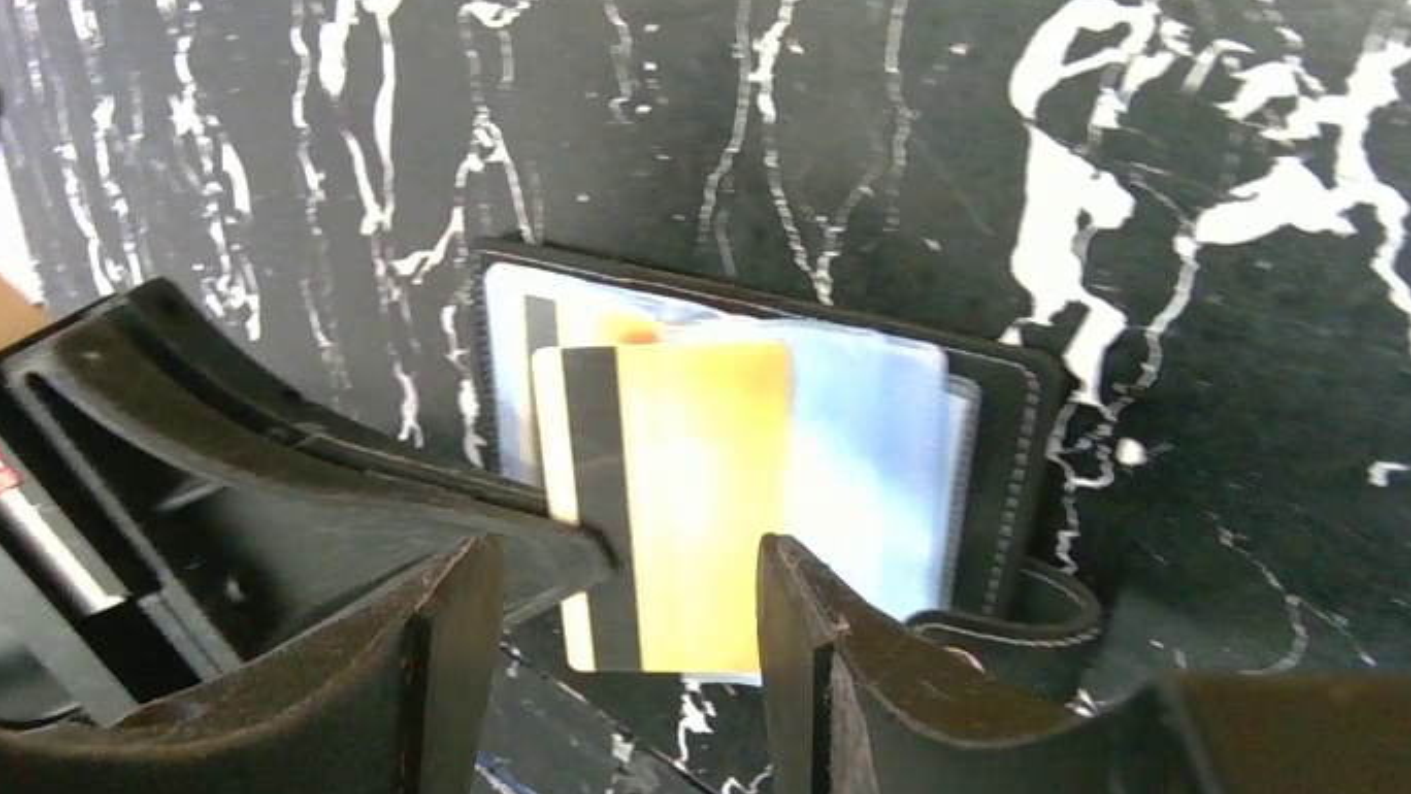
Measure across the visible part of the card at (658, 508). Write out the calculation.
Real size: about 5.3 cm
Edges: (551, 508), (784, 508)
Size in the image = 784 - 551 = 233 px
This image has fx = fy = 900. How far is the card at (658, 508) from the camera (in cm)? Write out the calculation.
Distance = focal length * real size / size in the image = 900 * 5.3 / 233 = 20.5 cm
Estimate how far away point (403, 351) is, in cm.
29.5
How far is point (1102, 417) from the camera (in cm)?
15.7
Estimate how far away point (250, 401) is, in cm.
19.6
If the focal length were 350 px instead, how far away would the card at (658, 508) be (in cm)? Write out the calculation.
Distance = focal length * real size / size in the image = 350 * 5.3 / 233 = 8.0 cm
